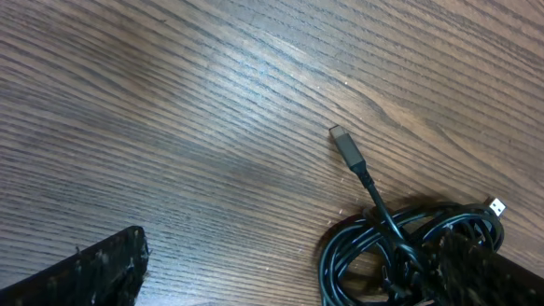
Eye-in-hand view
Question: how far ahead along the gripper direction is the plug near (x=342, y=145)
(a) 11 cm (b) 3 cm (c) 7 cm (d) 4 cm
Answer: (a)

Question: Am I to the right of the plug near (x=342, y=145), meaning I should slide left?
(a) No (b) Yes
Answer: (a)

